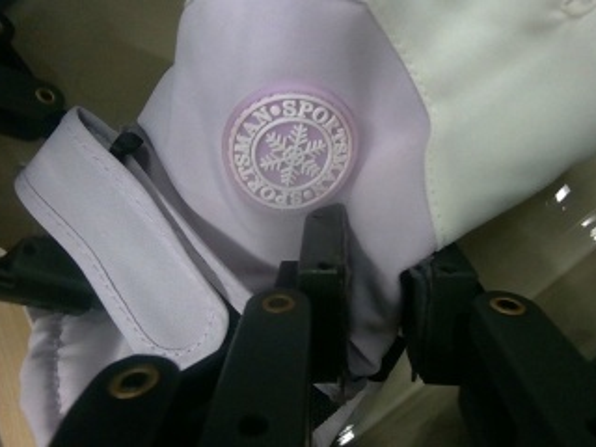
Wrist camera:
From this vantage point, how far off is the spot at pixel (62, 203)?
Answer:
around 10.3 cm
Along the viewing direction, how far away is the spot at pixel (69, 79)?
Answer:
around 17.5 cm
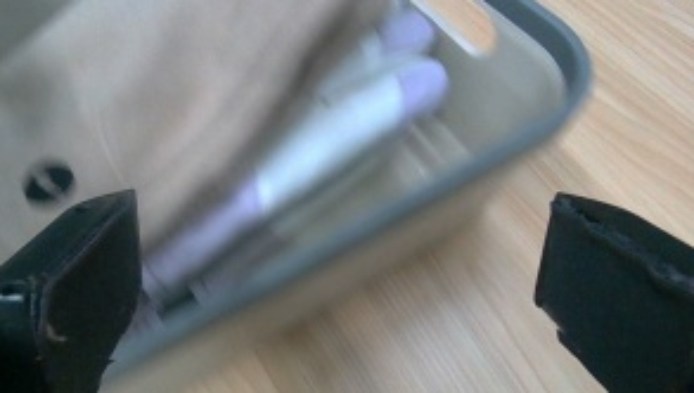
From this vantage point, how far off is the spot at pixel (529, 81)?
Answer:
around 21.9 cm
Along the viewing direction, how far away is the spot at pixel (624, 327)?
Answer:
around 8.1 cm
